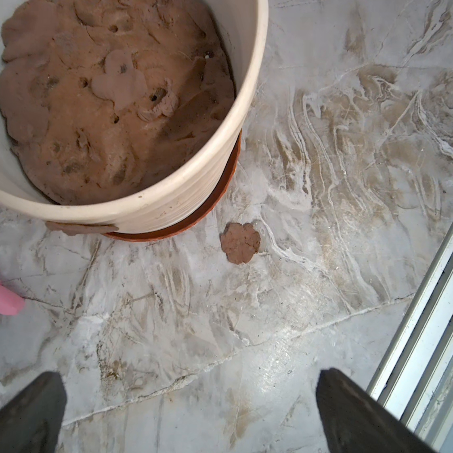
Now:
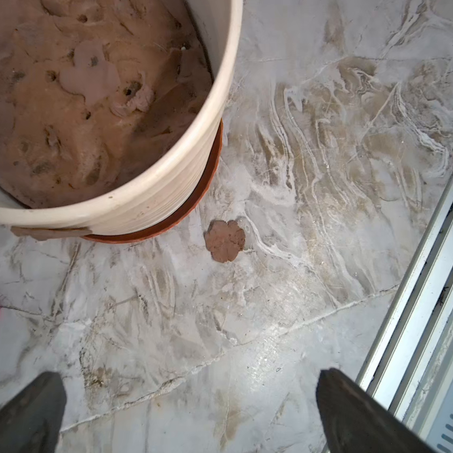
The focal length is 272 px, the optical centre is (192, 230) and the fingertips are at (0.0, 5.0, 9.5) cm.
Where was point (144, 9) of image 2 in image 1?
[171, 20]
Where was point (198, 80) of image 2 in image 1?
[220, 88]
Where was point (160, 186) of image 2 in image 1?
[185, 188]
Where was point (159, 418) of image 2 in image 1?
[171, 412]
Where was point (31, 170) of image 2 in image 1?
[62, 169]
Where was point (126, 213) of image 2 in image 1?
[151, 212]
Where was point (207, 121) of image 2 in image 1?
[232, 127]
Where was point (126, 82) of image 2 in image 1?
[152, 89]
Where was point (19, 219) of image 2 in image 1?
[56, 214]
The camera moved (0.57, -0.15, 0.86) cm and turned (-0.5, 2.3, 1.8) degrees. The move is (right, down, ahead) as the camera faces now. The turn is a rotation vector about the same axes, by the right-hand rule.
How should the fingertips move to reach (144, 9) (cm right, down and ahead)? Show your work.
In image 1: (171, 20)
Lens distortion: small
With the camera's turn undone = (171, 20) rotated by (0.5, -2.3, -1.8) degrees = (153, 16)
Shift in x = 153 - 144 = 9 px, too small to triangulate
Depth by eye ≈ 19.7 cm
Right of the camera ≈ -3.5 cm
Down from the camera ≈ -15.0 cm
From the fingertips = (right, down, depth) - fingertips = (-3.5, -15.0, 19.7) - (0.0, 5.0, 9.5) = (-3.5, -20.0, 10.2) cm
Is that point where the fingertips would close? no
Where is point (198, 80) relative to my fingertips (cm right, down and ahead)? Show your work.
In image 1: (220, 88)
Lens distortion: small
With the camera's turn undone = (220, 88) rotated by (0.5, -2.3, -1.8) degrees = (205, 85)
Shift in x = 205 - 198 = 7 px, too small to triangulate
Depth by eye ≈ 20.0 cm
Right of the camera ≈ 0.5 cm
Down from the camera ≈ -10.3 cm
From the fingertips = (right, down, depth) - fingertips = (0.5, -10.3, 20.0) - (0.0, 5.0, 9.5) = (0.5, -15.3, 10.5) cm
Is that point where the fingertips would close? no
